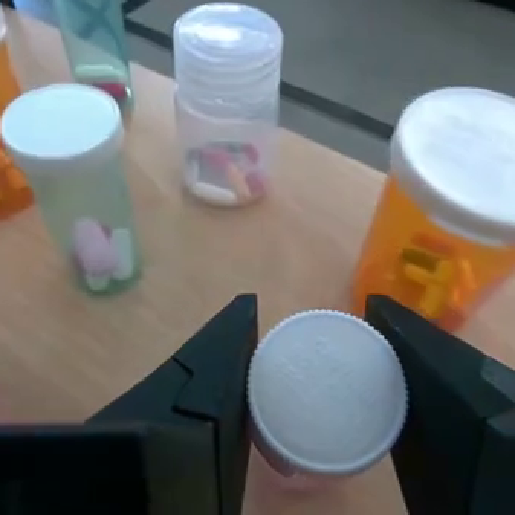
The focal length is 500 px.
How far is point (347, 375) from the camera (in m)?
0.078
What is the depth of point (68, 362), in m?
0.143
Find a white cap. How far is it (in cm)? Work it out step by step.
Location: (324, 385)
Edge pixels: (327, 310), (327, 476)
Span in pixels = 476 − 310 = 166 px
Physical span ≈ 2.5 cm
Depth = focal length × physical span / span in pixels = 500 × 2.5 / 166 = 7.5 cm
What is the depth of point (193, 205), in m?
0.182
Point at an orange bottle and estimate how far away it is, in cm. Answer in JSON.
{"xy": [472, 216], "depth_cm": 10.3}
